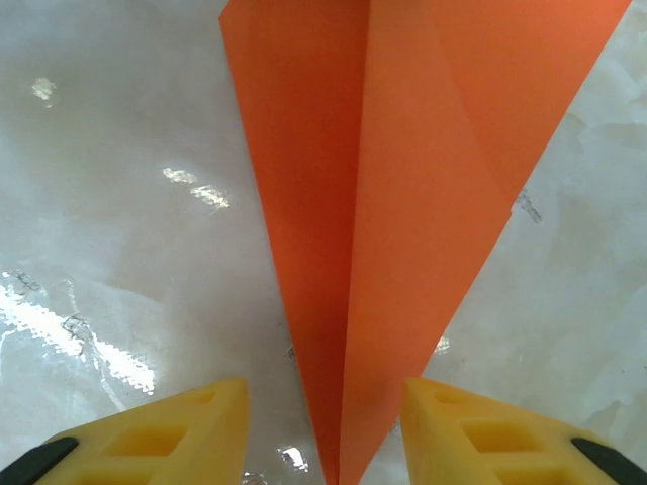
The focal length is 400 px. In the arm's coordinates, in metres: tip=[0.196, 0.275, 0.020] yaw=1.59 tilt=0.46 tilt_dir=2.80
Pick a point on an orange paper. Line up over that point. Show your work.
Orange paper: pixel (400, 120)
Where the gripper would land: (317, 378)
Offset right in the image ≈ 0.022 m
Offset up in the image ≈ 0.070 m
Image right, in the arm's axes = (cos(yaw), sin(yaw)) = (cos(1.59), sin(1.59)) = (-0.019, 1.000)
Image up, in the arm's axes = (-sin(yaw), cos(yaw)) = (-1.000, -0.019)
Move = offset right × image right + offset up × image up = 0.022 × (-0.019, 1.000) + 0.070 × (-1.000, -0.019) = (-0.070, 0.021) m
Target = tip + move = (0.196, 0.275) + (-0.070, 0.021) = (0.126, 0.296) m
Distance to move = √((-0.070)² + 0.021²) = 0.073 m
Already lined up (within 0.02 m)? 0.073 ≥ 0.02, so no
